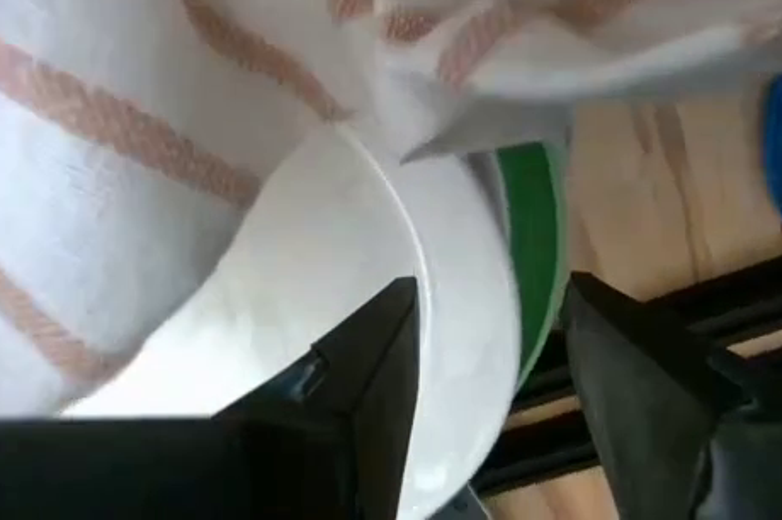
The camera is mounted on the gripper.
Operator: how far should the hand go to the side and up or down to be in front of the striped cloth at 68,113
1. left 6.6 centimetres, then down 4.1 centimetres 2. right 6.6 centimetres, then up 4.1 centimetres 3. left 6.6 centimetres, then up 4.1 centimetres 4. right 6.6 centimetres, then down 4.1 centimetres
Robot: 3
Operator: What's the distance to the striped cloth at 68,113 from the camera position?
1. 4.2 centimetres 2. 16.2 centimetres 3. 2.1 centimetres 4. 8.2 centimetres
Robot: 4
